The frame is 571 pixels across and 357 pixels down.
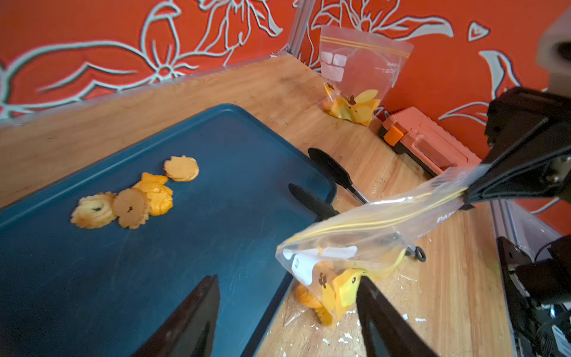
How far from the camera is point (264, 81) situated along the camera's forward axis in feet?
1.676

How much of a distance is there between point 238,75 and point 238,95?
0.262 feet

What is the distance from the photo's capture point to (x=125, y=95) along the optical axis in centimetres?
34.2

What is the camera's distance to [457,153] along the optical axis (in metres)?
0.506

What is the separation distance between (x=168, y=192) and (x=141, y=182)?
3.3cm

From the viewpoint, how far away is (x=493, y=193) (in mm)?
167

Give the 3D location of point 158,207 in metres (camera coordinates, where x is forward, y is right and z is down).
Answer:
(0.230, -0.150, 0.038)

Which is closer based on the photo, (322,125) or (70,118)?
(70,118)

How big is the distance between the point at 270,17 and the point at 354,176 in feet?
1.581

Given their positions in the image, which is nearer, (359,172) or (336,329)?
(336,329)

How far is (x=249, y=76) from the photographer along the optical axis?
504 millimetres

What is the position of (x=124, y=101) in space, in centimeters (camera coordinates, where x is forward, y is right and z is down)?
(32.7, -27.0, -10.8)

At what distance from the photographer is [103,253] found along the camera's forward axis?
0.203 metres

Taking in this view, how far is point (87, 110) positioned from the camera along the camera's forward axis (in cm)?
29.5

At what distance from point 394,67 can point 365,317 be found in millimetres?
453

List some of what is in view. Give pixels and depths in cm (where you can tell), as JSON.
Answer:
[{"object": "blue tray", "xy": [216, 247], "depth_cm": 24.0}, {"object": "resealable bag", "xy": [364, 229]}]

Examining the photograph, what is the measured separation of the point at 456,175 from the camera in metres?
0.166

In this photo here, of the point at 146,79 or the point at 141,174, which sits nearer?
the point at 141,174
